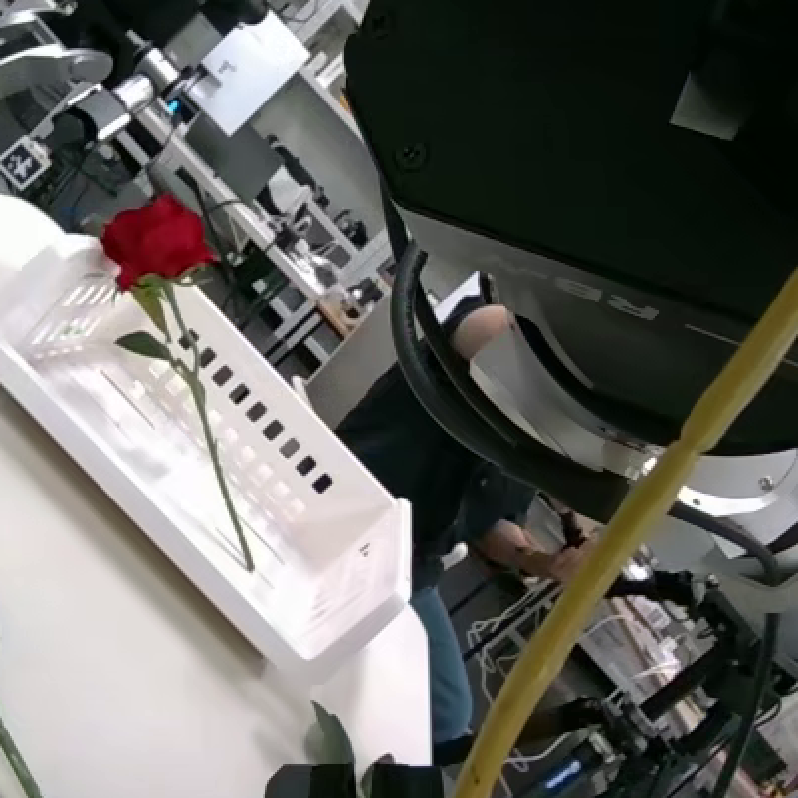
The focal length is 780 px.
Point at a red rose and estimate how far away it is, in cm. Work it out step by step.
Pixel: (164, 235)
Opposite edges: (113, 260), (201, 223)
Span in the image = √((201 - 113)² + (260 - 223)²) = 95 px
Real span ≈ 7.4 cm
Distance from the camera = focal length · real span / span in the image = 780 · 7.4 / 95 = 60.8 cm
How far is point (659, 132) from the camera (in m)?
0.09
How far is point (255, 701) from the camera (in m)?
0.55
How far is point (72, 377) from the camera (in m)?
0.68
